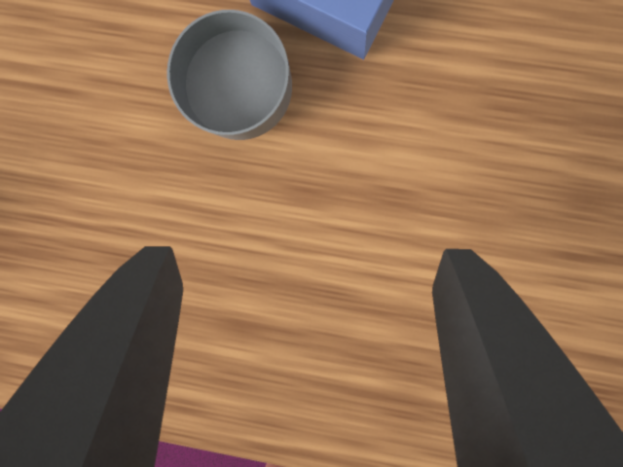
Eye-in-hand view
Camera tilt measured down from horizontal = 85°
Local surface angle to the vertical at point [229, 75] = 90°
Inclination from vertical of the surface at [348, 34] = 0°
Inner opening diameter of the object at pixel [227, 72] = 5 cm
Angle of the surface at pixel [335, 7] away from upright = 90°
